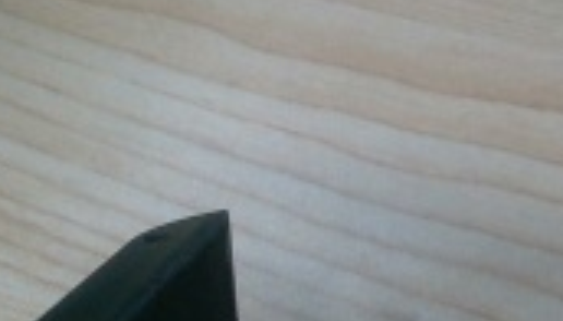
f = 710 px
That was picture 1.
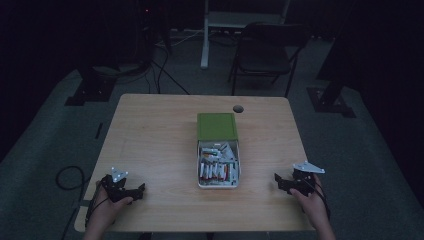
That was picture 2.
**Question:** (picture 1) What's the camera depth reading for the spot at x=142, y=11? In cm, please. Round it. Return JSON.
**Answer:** {"answer_cm": 18}

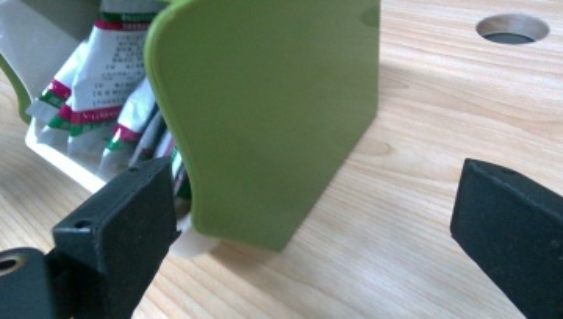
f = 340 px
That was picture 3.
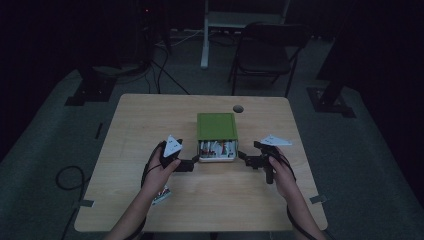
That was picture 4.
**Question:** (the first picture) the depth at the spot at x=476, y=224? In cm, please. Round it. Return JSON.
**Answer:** {"answer_cm": 13}

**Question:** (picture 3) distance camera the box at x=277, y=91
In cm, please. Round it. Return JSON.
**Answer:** {"answer_cm": 13}

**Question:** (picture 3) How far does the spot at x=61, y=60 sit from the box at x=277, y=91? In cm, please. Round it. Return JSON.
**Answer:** {"answer_cm": 13}

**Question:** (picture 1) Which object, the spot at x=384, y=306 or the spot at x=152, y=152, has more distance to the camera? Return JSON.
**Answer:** {"answer": "spot at x=152, y=152"}

